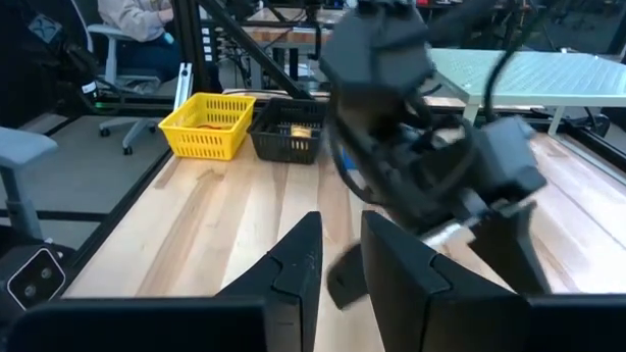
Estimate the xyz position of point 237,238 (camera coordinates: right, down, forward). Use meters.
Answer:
(-0.085, 0.069, 0.374)

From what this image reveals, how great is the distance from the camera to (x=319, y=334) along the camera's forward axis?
28.0 cm

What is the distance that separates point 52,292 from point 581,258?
0.524m

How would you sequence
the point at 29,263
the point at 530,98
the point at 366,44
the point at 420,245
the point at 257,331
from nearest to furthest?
1. the point at 257,331
2. the point at 420,245
3. the point at 366,44
4. the point at 29,263
5. the point at 530,98

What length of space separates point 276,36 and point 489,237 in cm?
145.2

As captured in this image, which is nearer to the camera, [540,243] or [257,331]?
[257,331]

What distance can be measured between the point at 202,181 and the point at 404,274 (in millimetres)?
432

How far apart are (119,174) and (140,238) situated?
189.4cm

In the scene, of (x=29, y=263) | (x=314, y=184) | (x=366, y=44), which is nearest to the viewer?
(x=366, y=44)

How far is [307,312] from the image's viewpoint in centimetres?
6.7

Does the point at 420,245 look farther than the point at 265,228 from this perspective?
No

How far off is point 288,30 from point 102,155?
1526 millimetres

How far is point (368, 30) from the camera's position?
0.195m

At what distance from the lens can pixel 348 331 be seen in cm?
28.4

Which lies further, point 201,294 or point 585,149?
point 585,149

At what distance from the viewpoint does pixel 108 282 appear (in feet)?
1.041

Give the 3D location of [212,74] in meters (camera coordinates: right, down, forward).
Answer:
(-0.187, -0.188, 0.617)

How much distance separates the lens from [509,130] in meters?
0.196

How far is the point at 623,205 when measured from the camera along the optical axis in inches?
17.49

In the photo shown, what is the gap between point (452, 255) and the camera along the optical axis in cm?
36.0

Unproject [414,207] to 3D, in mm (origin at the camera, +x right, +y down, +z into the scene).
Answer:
(68, 21, 223)

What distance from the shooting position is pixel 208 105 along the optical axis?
603 mm

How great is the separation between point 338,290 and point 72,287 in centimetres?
26.5
